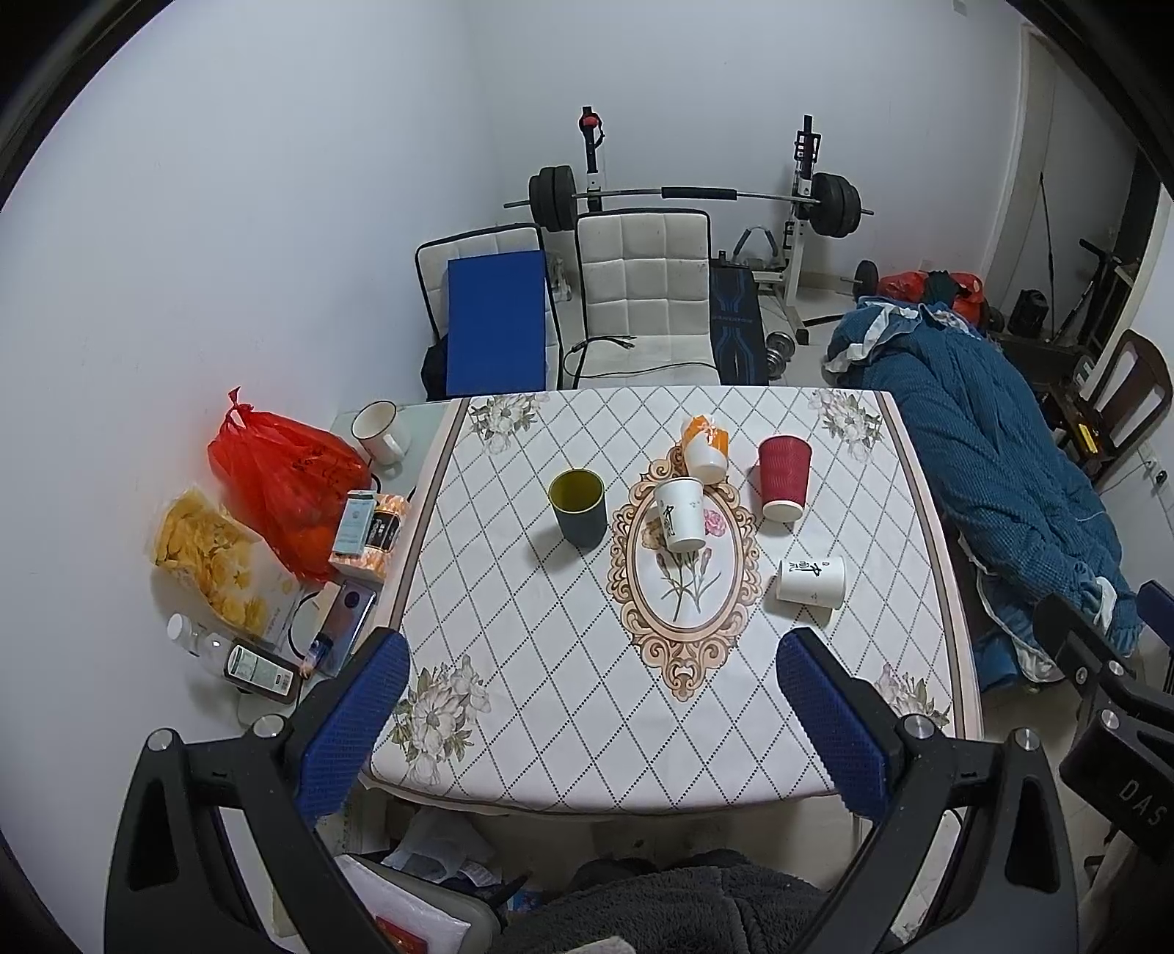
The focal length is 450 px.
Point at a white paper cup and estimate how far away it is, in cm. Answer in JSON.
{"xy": [682, 514], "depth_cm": 60.7}
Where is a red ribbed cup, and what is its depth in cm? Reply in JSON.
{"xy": [784, 479], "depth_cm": 61.2}
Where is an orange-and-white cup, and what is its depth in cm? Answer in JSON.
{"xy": [704, 448], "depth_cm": 65.5}
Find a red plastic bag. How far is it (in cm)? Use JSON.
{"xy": [282, 470], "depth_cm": 59.6}
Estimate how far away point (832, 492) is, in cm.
66.4
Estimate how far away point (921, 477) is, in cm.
65.6
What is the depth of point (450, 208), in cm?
135.5
